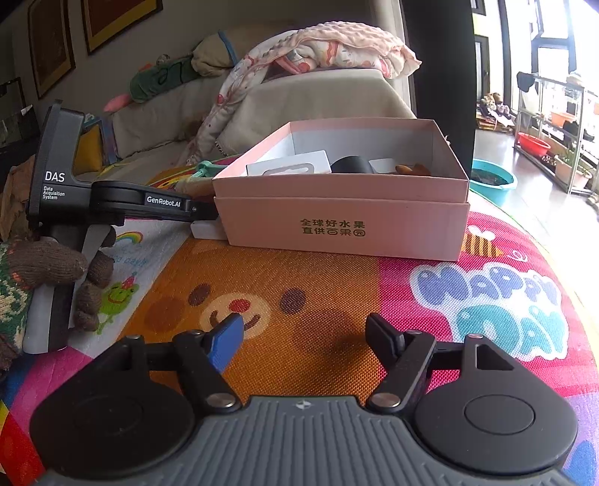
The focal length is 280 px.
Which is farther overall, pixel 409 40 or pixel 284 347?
pixel 409 40

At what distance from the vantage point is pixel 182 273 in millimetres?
231

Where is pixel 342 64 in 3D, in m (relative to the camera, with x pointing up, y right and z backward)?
(0.350, 0.073, -0.434)

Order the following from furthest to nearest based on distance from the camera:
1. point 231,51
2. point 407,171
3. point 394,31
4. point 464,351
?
1. point 231,51
2. point 394,31
3. point 407,171
4. point 464,351

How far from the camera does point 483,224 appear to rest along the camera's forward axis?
0.227 meters

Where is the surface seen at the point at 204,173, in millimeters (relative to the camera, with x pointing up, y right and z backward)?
(120, -151, -398)

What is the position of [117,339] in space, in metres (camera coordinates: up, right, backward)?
(-0.069, -0.146, -0.176)

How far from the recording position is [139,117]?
1.101 metres

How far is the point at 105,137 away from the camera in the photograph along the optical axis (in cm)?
115.4

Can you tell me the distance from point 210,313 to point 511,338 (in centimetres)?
20.5

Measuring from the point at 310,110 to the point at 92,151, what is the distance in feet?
4.660

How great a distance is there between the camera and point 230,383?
0.473ft

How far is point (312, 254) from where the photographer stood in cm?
22.6

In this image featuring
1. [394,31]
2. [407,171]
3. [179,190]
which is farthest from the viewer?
[394,31]

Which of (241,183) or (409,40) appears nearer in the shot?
(241,183)

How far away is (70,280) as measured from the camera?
14.0 cm

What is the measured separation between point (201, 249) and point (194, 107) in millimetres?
1070

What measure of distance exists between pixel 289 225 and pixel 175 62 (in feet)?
4.034

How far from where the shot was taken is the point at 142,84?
0.954 meters

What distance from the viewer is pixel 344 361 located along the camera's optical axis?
0.147 metres

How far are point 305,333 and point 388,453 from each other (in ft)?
0.417

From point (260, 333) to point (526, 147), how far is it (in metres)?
2.658

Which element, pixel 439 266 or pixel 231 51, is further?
pixel 231 51
